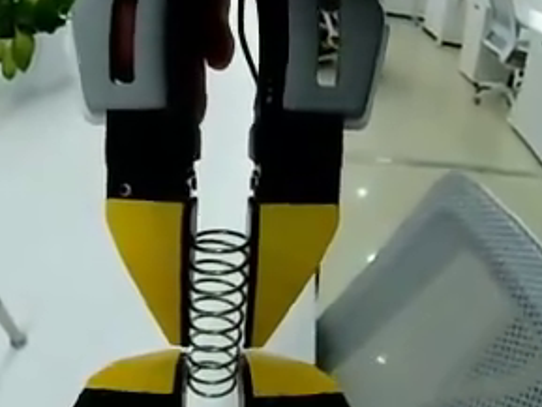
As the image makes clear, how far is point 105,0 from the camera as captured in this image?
82 mm

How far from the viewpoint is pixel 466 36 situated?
3017 millimetres

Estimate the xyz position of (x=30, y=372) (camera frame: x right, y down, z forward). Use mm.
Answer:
(-182, 138, 250)

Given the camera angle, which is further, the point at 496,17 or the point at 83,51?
the point at 496,17

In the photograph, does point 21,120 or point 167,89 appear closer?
point 167,89

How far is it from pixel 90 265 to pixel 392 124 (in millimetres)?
2311

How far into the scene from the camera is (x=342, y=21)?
0.090 metres

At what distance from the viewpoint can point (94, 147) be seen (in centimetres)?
51.5

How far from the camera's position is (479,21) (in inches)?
105.38

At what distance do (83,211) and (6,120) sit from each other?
0.336 metres

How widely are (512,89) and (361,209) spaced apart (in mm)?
2015

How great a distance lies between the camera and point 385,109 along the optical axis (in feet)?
8.430

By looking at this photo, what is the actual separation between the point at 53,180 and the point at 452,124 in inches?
100.55

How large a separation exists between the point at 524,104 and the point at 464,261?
2633 mm

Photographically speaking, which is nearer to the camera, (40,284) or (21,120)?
(40,284)

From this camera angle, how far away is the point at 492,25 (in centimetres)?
249.4

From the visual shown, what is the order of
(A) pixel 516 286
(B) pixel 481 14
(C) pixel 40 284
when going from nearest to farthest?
(A) pixel 516 286 < (C) pixel 40 284 < (B) pixel 481 14

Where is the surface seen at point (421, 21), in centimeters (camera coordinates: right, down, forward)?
(218.1, -247.4, 487.7)

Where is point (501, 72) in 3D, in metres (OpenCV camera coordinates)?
(1.946, -1.020, 2.759)

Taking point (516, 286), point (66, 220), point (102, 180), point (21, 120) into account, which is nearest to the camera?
point (516, 286)

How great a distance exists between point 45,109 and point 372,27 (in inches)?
26.77

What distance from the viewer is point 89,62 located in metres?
0.086

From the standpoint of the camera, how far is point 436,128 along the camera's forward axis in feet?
7.830
